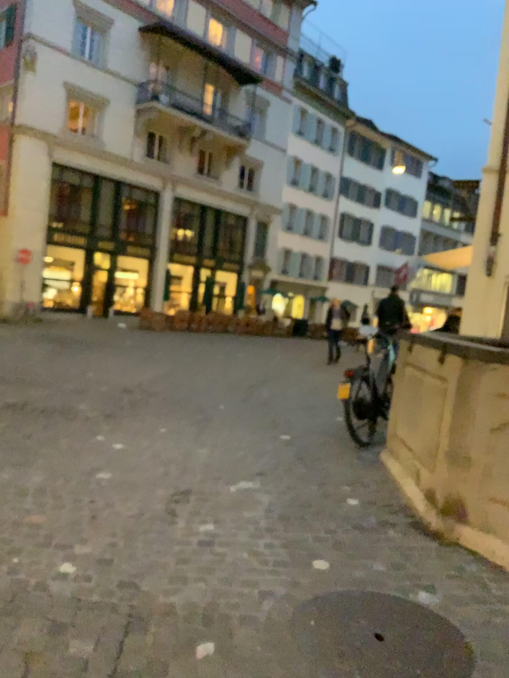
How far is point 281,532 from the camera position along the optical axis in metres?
3.18

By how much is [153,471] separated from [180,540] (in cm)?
108

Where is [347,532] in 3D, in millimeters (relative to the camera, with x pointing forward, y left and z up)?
(3232, -531, -1138)

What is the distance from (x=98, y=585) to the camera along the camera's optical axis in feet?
8.20

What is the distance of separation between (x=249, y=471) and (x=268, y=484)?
29 centimetres

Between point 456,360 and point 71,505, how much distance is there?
2.39 m

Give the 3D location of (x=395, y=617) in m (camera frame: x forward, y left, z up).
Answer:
(2.42, -0.60, -1.21)

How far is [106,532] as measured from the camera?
3.01 meters

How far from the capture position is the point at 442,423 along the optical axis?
11.4ft

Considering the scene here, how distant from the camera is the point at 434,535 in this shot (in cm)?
324

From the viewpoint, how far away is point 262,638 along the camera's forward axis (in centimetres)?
222

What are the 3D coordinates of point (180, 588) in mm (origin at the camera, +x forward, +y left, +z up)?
(2541, 326, -1142)

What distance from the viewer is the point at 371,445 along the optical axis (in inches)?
194

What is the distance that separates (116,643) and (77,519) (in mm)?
1101

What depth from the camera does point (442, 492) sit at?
339cm

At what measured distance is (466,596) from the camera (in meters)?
2.62
